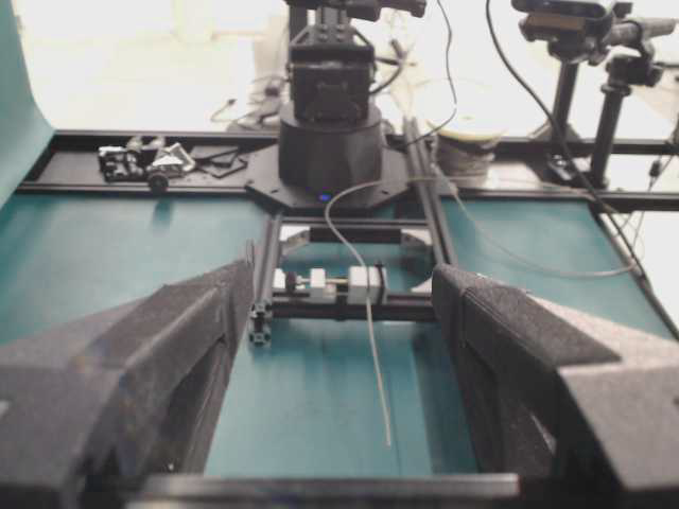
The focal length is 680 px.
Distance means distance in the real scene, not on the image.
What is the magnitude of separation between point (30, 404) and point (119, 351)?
0.54 inches

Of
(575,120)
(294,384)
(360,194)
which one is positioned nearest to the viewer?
(294,384)

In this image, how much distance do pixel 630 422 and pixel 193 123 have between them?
101.9 cm

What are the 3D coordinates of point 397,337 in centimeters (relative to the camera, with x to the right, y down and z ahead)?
(6.0, 7.7, 59.0)

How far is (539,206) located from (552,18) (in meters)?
0.218

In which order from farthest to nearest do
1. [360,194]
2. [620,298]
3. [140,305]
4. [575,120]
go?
1. [575,120]
2. [360,194]
3. [620,298]
4. [140,305]

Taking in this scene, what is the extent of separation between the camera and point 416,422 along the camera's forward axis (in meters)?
0.507

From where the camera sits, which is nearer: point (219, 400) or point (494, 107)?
point (219, 400)

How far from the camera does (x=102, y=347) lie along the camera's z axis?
0.098m

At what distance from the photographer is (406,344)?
0.583 metres

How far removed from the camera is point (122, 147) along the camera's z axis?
36.33 inches

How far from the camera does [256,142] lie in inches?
36.66

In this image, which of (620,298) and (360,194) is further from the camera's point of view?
(360,194)

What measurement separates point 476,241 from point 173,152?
415 millimetres

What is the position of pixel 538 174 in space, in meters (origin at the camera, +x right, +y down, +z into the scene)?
(0.272, -0.098, 0.873)

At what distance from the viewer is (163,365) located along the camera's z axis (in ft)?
0.328

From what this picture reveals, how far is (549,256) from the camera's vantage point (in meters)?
0.710

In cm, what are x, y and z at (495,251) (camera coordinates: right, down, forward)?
(17.8, 0.2, 71.5)

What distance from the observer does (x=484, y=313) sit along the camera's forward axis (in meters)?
0.129

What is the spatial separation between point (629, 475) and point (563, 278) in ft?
2.036

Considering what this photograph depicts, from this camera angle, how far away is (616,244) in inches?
28.66

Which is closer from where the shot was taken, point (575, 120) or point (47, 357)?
point (47, 357)

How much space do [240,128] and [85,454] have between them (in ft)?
3.089
